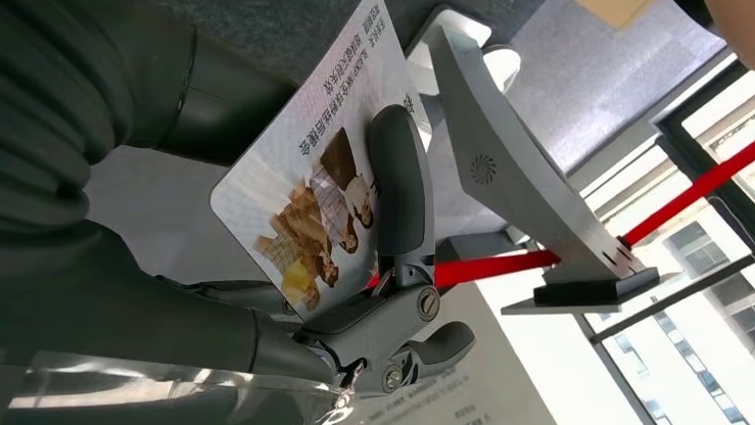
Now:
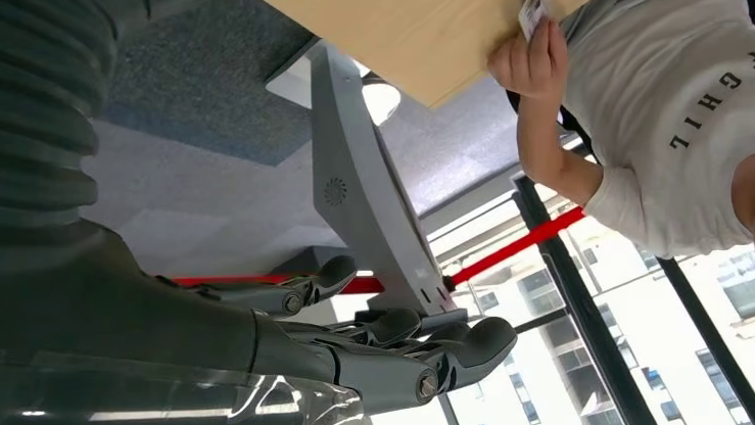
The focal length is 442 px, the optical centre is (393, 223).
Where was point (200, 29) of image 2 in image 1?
[324, 40]
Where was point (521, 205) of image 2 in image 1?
[669, 149]
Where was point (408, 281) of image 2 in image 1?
[587, 246]
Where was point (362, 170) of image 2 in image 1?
[507, 140]
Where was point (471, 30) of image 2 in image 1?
out of view
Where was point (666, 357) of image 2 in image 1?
out of view
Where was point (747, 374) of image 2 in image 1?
out of view
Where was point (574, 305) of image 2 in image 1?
out of view
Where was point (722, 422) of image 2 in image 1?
out of view
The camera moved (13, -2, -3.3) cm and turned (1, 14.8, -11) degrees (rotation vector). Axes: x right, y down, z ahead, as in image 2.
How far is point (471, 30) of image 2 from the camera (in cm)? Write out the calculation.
Match in image 1: out of view, so can't triangulate
Depth by eye ≈ 54.6 cm
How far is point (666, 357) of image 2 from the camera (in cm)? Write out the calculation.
Match in image 1: out of view, so can't triangulate
Depth by eye ≈ 296.2 cm
